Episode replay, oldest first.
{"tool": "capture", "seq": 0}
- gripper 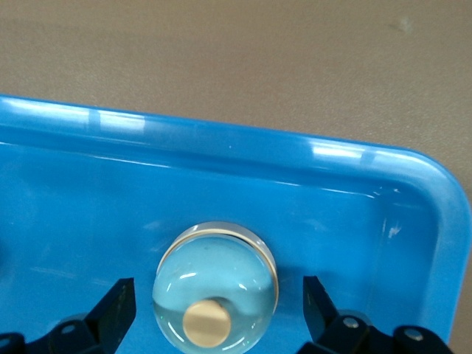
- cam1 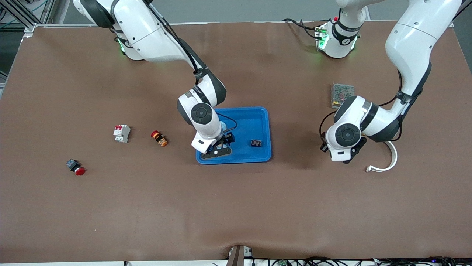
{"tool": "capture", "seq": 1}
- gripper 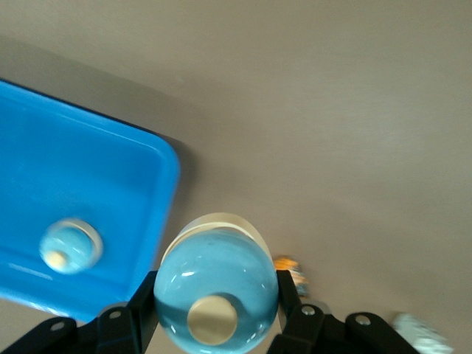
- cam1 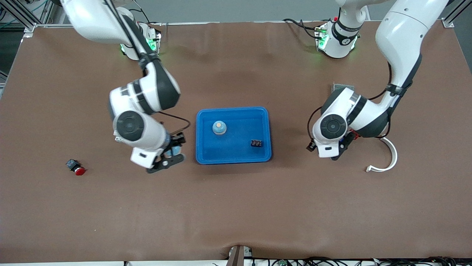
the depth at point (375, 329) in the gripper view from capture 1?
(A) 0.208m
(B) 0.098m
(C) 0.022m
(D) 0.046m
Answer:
B
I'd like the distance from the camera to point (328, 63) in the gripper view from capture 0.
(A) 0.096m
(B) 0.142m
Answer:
B
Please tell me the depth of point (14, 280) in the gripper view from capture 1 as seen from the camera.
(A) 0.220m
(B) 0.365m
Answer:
B
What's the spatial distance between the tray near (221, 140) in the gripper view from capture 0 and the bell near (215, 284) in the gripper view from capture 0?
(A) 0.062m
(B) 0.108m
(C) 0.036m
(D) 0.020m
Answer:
A
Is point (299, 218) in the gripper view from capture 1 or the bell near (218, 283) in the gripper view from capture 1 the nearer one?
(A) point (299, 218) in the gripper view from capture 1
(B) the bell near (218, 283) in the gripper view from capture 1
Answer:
B
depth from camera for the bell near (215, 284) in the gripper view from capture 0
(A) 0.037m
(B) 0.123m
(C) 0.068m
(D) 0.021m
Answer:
B
